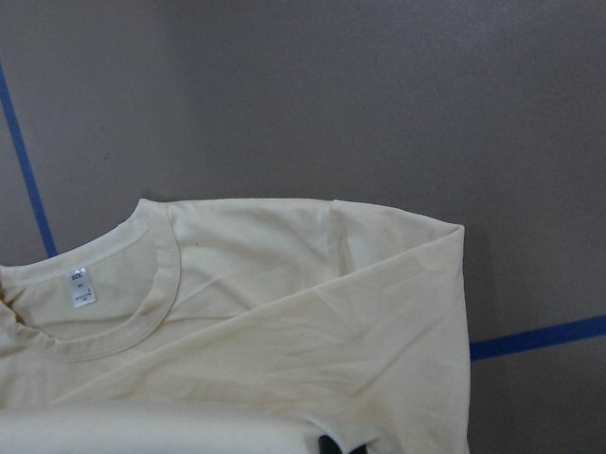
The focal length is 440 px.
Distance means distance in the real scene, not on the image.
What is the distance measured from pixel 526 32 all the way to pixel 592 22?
30 mm

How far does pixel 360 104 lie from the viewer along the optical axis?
252mm

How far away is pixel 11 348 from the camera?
1.149 ft

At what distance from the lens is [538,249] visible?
0.229 meters

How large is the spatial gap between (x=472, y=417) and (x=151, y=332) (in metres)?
0.212

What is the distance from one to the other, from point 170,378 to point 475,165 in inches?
9.35

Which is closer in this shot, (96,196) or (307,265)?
(307,265)

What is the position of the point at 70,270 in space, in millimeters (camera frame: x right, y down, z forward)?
(-174, 34, 326)

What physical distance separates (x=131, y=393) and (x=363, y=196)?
0.215 metres

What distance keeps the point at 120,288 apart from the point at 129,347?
0.042 meters

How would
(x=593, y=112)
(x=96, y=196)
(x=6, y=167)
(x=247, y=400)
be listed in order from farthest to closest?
1. (x=6, y=167)
2. (x=96, y=196)
3. (x=247, y=400)
4. (x=593, y=112)

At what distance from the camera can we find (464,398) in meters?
0.235

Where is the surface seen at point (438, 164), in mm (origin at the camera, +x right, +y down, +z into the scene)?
(74, -34, 242)

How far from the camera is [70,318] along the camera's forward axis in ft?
1.077

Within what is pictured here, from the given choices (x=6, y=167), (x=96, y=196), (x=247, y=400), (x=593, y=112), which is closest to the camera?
(x=593, y=112)

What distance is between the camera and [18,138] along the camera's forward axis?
1.106 ft

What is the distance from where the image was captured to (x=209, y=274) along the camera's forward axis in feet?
0.940

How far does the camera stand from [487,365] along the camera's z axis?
0.241m

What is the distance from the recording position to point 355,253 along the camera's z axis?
24.8 centimetres

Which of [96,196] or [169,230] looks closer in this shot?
[169,230]

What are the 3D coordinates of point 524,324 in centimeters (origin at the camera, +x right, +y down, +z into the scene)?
(11.8, 5.3, 23.4)

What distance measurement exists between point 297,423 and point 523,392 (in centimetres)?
12.5

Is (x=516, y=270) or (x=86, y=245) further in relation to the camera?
(x=86, y=245)
